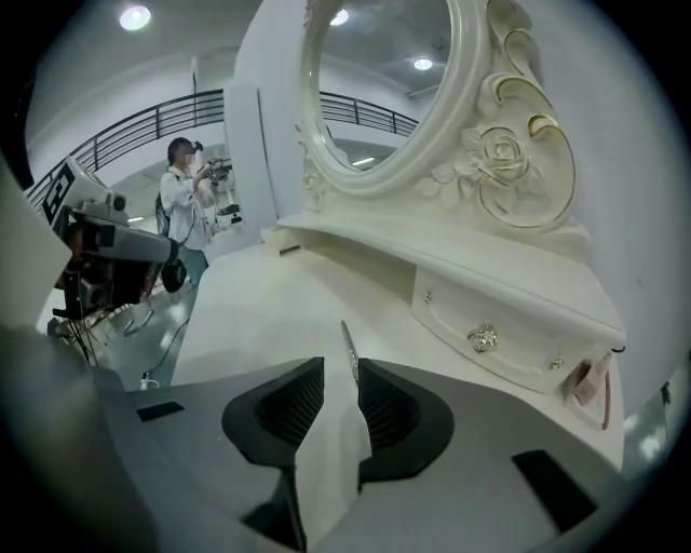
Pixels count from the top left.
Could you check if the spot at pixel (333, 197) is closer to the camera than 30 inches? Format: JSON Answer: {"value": true}
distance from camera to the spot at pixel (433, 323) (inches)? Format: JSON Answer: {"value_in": 6.2}
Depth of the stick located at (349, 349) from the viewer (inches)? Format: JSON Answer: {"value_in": 6.5}
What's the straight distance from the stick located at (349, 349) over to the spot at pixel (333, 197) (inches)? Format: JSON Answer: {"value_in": 15.9}
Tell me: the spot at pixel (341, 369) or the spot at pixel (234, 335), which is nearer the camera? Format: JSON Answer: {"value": "spot at pixel (341, 369)"}
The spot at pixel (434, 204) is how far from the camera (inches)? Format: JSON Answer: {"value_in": 8.6}
